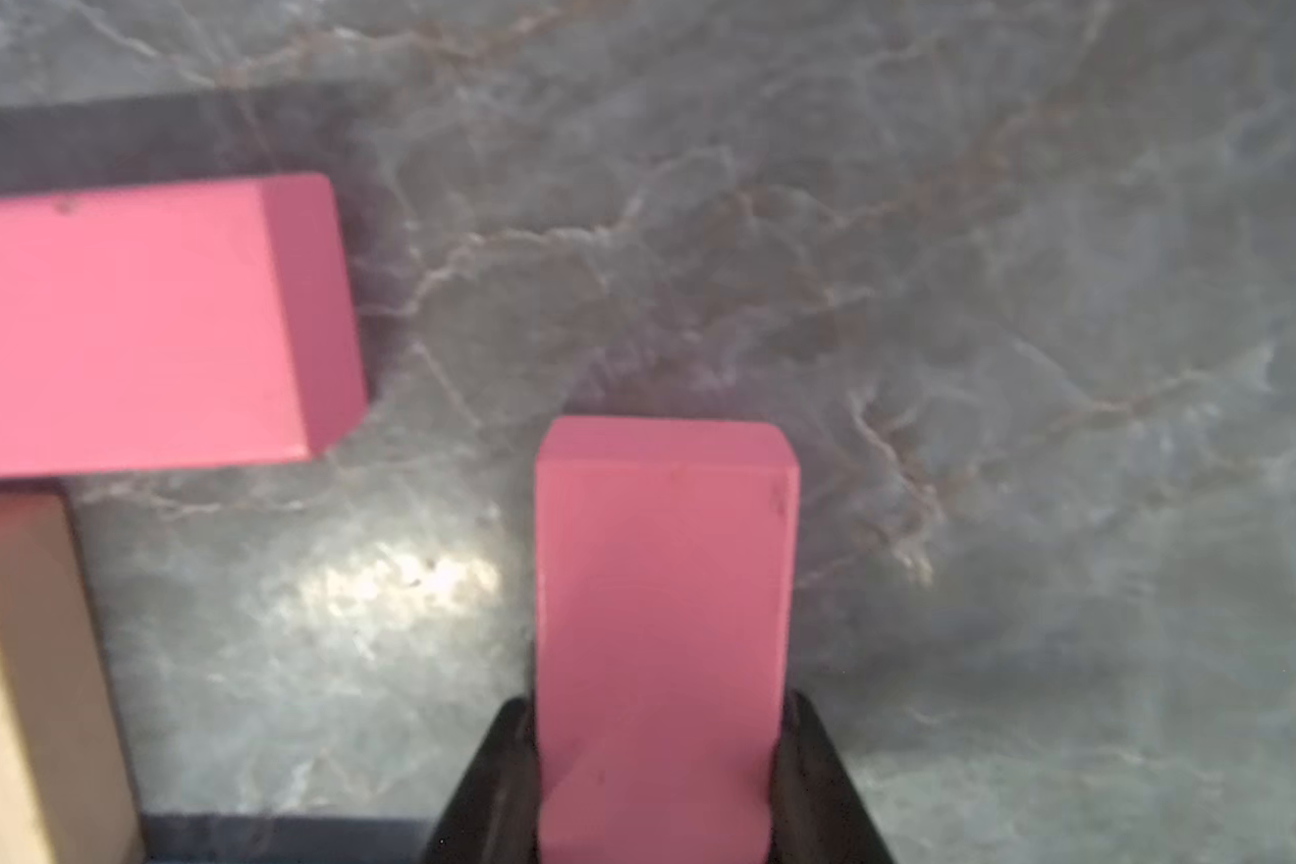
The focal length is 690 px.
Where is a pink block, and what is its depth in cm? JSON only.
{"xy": [104, 330], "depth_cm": 7.2}
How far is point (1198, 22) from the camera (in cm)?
7.5
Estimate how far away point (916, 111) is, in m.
0.08
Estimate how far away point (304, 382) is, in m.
0.07
